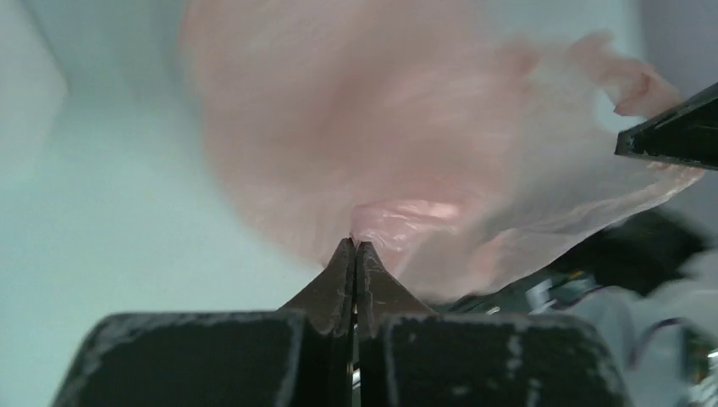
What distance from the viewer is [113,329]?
3.3cm

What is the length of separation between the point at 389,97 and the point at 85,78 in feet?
0.854

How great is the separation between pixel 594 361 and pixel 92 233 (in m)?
0.345

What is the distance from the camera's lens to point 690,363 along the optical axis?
677 mm

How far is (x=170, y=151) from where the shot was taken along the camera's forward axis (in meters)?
0.303

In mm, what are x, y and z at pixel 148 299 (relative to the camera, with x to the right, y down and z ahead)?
(-180, 80, 307)

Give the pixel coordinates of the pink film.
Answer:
(372,127)

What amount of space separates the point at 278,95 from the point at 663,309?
1.396 ft

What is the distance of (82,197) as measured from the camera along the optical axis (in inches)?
11.05

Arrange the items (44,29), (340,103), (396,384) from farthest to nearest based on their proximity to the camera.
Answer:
(340,103) > (44,29) > (396,384)

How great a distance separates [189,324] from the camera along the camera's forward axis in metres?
0.033

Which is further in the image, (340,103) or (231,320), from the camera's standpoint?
(340,103)

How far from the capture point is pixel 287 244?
35.2 centimetres

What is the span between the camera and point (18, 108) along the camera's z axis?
261 millimetres

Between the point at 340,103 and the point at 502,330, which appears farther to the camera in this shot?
the point at 340,103

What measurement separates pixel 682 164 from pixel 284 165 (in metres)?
0.297

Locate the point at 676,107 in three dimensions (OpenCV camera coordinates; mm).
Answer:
(186, -58, 212)

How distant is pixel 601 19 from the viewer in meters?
0.501
